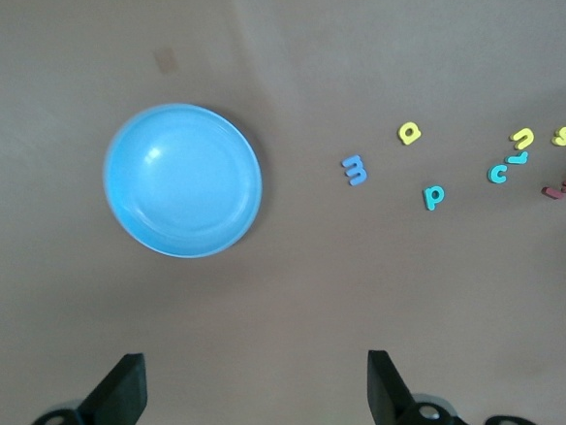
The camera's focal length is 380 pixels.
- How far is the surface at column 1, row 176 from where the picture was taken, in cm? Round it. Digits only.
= 50
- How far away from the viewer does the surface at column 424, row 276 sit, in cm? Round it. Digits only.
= 55
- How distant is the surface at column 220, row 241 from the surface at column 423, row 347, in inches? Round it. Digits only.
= 14
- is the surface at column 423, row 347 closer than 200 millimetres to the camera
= No
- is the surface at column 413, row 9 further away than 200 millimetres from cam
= Yes
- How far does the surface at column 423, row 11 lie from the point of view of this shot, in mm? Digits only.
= 460
